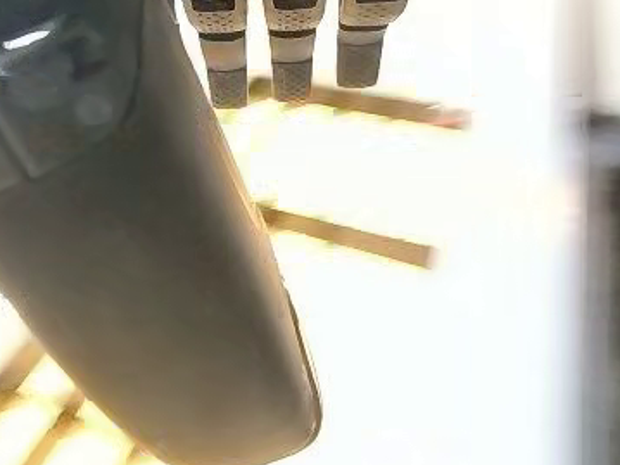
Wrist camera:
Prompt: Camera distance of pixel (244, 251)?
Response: 0.069 m

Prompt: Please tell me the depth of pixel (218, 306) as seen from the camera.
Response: 0.070 m

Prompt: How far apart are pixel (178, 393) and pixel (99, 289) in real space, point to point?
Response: 0.023 m

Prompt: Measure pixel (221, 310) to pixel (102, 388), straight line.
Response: 0.021 m

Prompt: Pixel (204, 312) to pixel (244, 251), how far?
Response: 0.010 m

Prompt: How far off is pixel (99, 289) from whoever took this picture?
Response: 0.062 m

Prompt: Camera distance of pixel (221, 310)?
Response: 0.070 m

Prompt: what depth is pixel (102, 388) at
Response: 0.073 m

